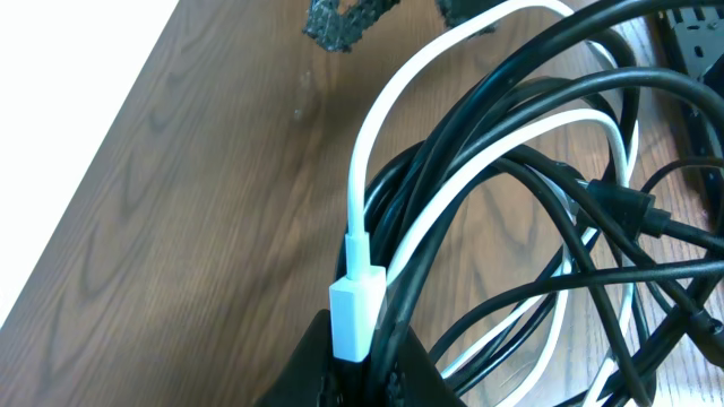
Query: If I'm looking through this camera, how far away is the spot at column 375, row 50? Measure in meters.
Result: About 0.509 meters
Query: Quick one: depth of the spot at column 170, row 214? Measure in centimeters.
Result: About 45.2 centimeters
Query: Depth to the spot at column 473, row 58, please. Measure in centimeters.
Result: About 46.5 centimeters
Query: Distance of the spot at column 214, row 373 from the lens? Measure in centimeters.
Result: About 35.1 centimeters
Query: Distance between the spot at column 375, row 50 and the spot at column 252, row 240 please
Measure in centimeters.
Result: About 30.6 centimeters
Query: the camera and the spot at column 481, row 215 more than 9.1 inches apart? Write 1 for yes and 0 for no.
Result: 1
